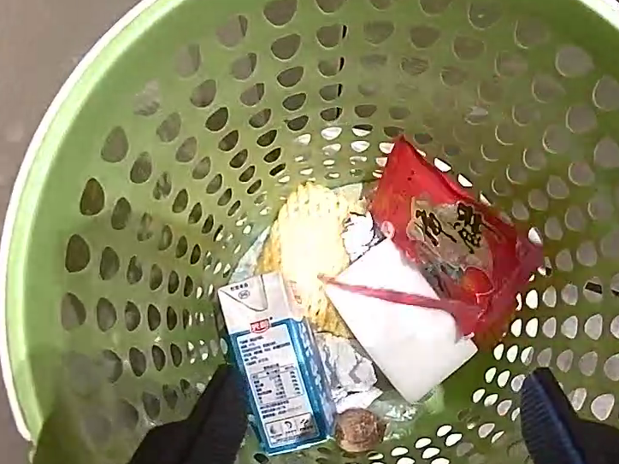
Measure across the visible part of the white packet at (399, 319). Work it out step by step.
Physical span ≈ 10.0 cm
Edges: (353, 260), (444, 378)
Apparent span = √((444 − 353)² + (378 − 260)²) = 149 px
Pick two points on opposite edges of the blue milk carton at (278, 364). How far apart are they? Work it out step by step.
Physical span ≈ 10.7 cm
Edges: (252, 277), (304, 448)
Apparent span = √((304 − 252)² + (448 − 277)²) = 179 px
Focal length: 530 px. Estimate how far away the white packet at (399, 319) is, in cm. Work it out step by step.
Depth = focal length × physical span ÷ apparent span = 530 × 10.0 ÷ 149 = 35.6 cm
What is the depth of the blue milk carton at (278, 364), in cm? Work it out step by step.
Depth = focal length × physical span ÷ apparent span = 530 × 10.7 ÷ 179 = 31.7 cm
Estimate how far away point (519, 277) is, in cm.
31.8
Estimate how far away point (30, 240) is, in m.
0.134
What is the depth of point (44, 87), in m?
0.154
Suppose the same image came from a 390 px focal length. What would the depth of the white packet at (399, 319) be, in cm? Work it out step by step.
Depth = focal length × physical span ÷ apparent span = 390 × 10.0 ÷ 149 = 26.2 cm
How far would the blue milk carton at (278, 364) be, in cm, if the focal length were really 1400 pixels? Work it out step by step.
Depth = focal length × physical span ÷ apparent span = 1400 × 10.7 ÷ 179 = 83.7 cm
